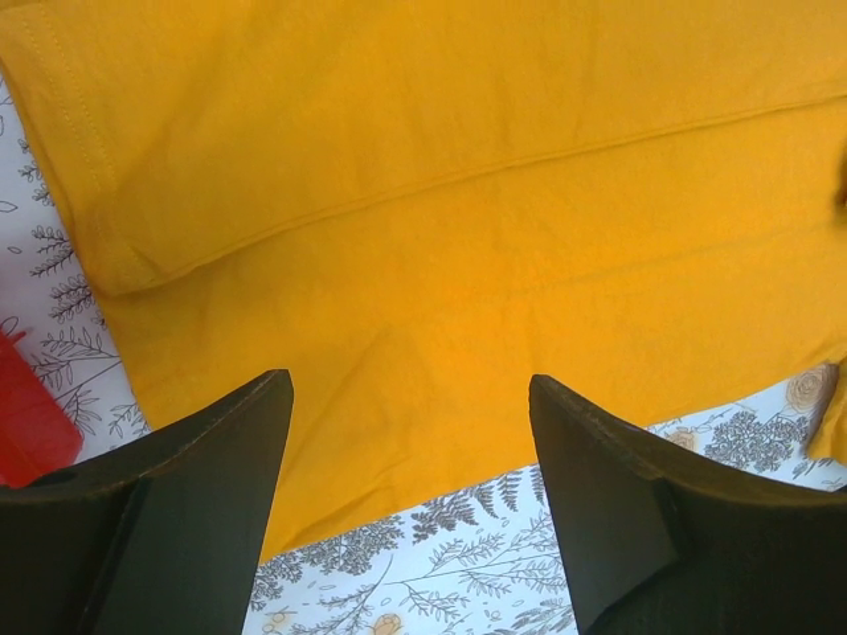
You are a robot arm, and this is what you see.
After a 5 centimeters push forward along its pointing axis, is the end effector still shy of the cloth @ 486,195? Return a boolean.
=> True
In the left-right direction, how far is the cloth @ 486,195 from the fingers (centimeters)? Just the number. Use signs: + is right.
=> +3.5
